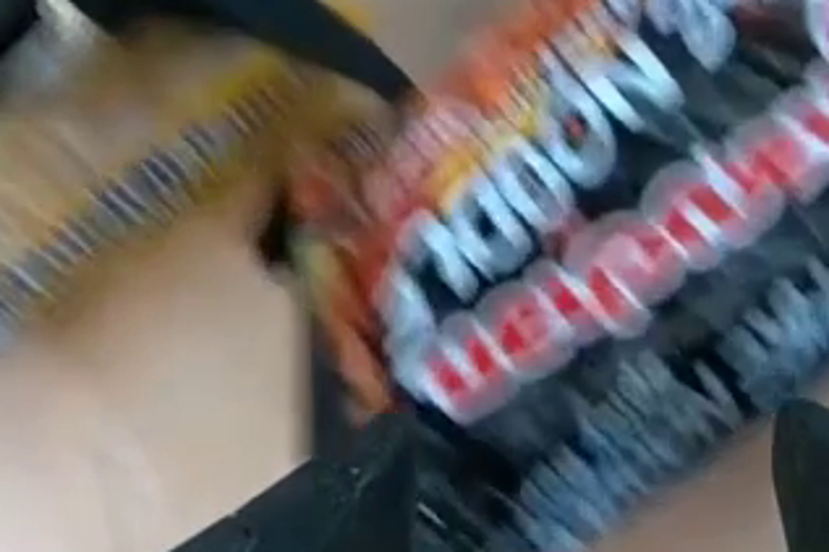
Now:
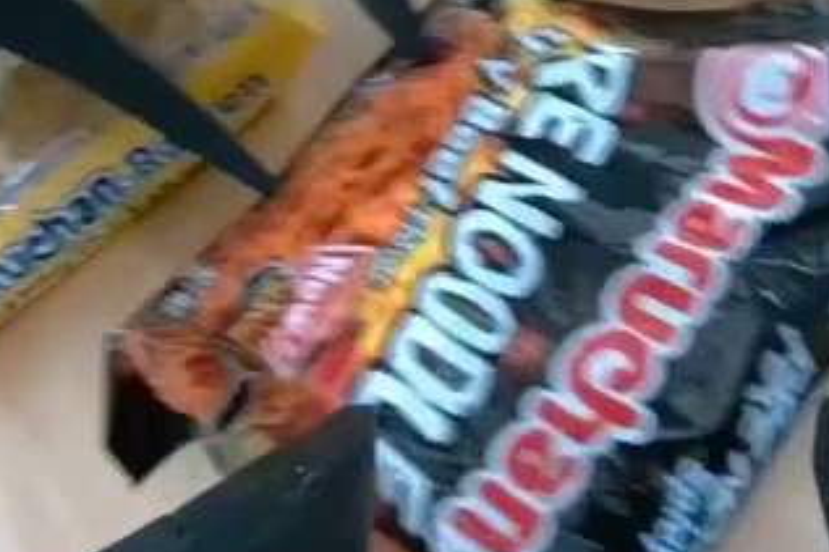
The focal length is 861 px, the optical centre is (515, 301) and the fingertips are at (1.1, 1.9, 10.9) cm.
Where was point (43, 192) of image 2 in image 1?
[109, 164]
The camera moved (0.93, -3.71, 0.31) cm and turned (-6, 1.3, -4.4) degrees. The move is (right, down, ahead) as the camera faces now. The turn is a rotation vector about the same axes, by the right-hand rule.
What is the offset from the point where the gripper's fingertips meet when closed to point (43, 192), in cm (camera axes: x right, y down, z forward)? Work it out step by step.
Match in image 1: (109, 164)
Lens distortion: small
With the camera's turn undone = (109, 164) rotated by (6, -1.3, 4.4) degrees = (90, 35)
Parallax in y = 35 - 192 = -157 px
Pixels from centre = 35 - 301 = -266 px
Depth = (focal length * move down - pixels from centre * move ahead) / parallax = (861 * (-3.71) - (-266) * 0.31) / (-157) = (-3194.31 - (-82.46)) / (-157) = -3111.85 / (-157) = 19.8 cm
Right of the camera = (x - centre x) * depth / focal length = (43 - 515) * 19.8 / 861 = -10.9 cm
Down from the camera = (y - centre y) * depth / focal length = (192 - 301) * 19.8 / 861 = -2.5 cm
From the fingertips = (right, down, depth) - fingertips = (-10.9, -2.5, 19.8) - (1.1, 1.9, 10.9) = (-12.0, -4.4, 8.9) cm
If I closed now, would that point be between the fingertips? no
